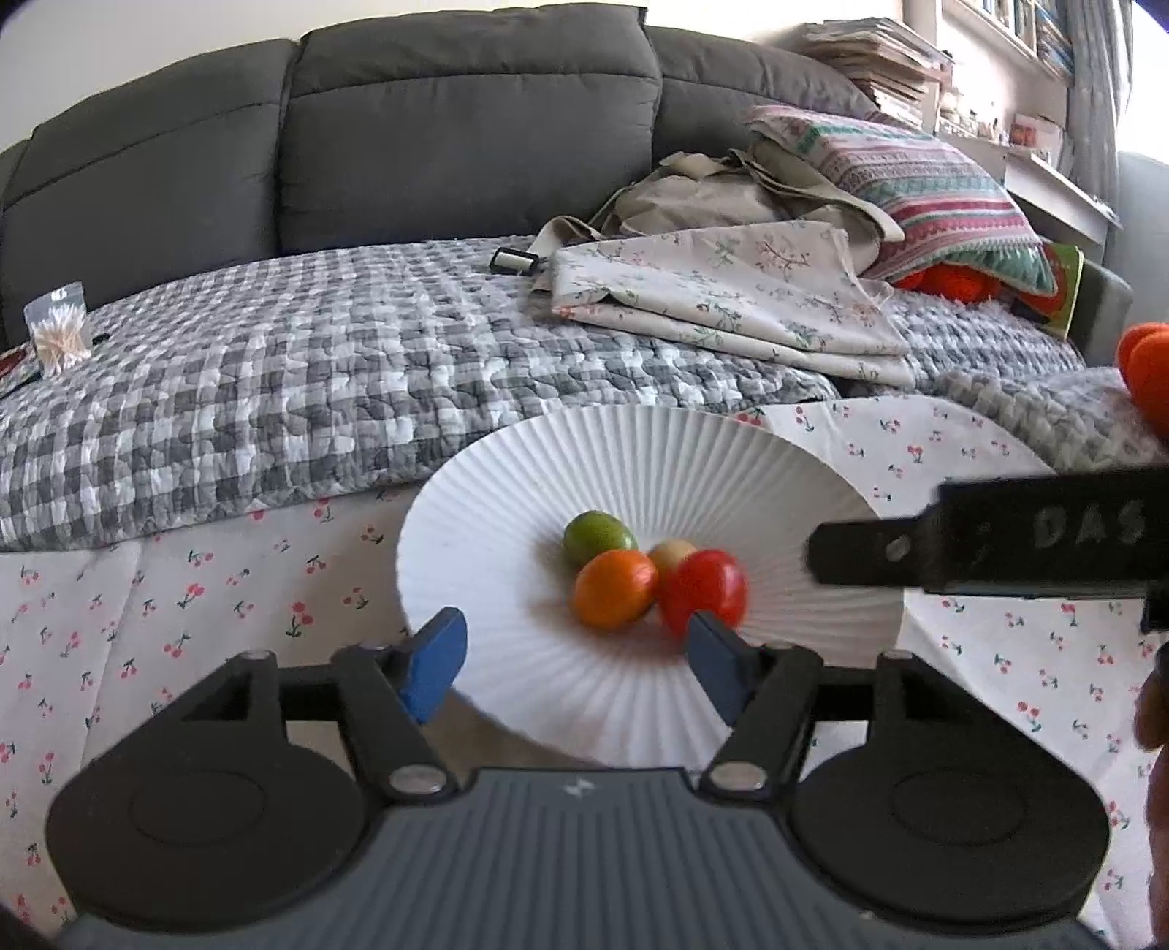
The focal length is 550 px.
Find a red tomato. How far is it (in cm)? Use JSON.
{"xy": [706, 594], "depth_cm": 20.6}
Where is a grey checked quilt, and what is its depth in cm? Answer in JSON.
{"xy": [293, 381], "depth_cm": 30.1}
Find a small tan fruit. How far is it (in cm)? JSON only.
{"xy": [674, 552], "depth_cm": 22.9}
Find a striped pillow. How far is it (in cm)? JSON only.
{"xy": [921, 191], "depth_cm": 48.0}
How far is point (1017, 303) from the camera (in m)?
0.590
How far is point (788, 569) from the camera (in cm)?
24.1
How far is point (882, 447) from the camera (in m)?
0.338
